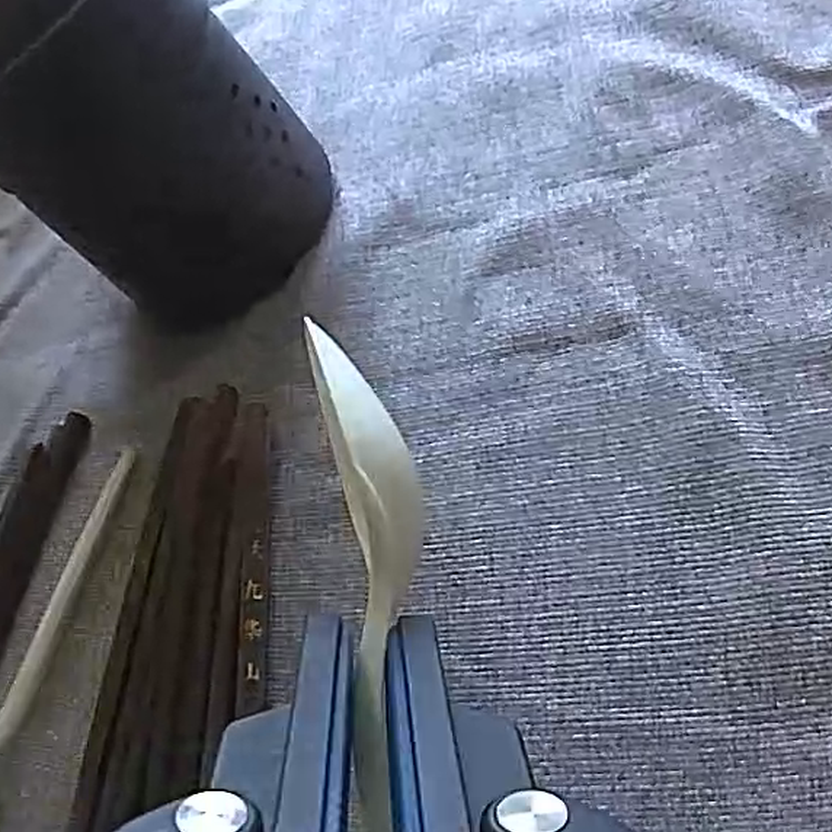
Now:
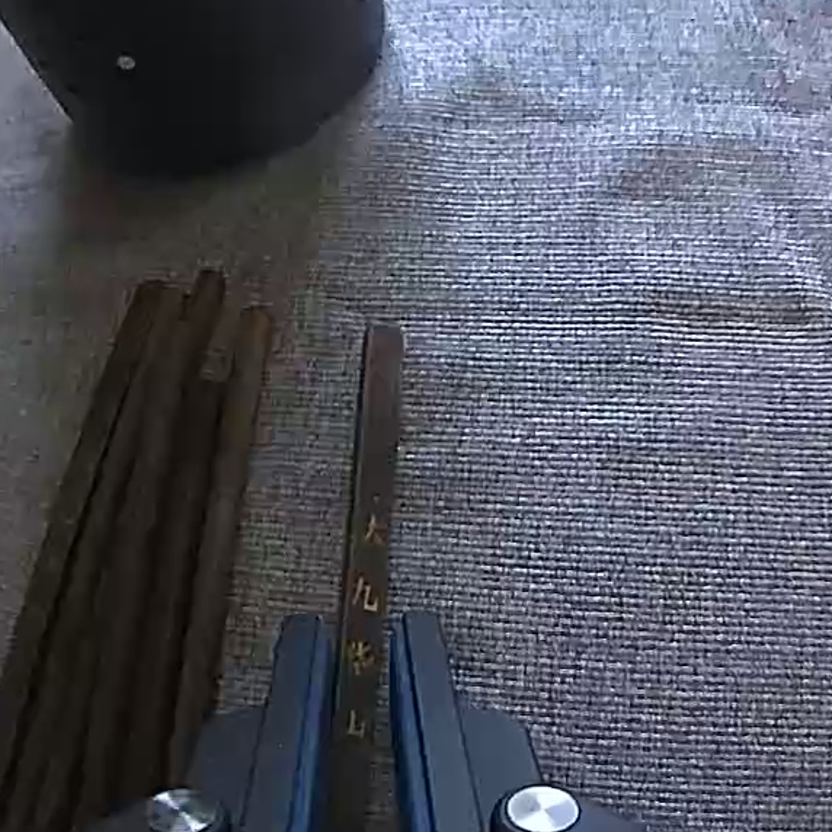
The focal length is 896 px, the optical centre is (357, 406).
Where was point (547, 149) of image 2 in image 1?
[442, 252]
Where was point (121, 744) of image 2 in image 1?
[181, 700]
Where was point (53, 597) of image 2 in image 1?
[137, 613]
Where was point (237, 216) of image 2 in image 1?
[244, 343]
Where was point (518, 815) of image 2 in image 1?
on the gripper
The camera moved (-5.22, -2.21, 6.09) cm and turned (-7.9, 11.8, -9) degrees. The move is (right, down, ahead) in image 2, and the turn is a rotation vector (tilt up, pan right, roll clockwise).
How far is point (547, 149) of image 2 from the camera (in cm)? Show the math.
In image 1: (442, 252)
Lens distortion: too large to triangulate
Depth ≈ 16.3 cm
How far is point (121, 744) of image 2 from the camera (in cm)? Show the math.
In image 1: (181, 700)
Lens distortion: too large to triangulate
Depth ≈ 13.2 cm
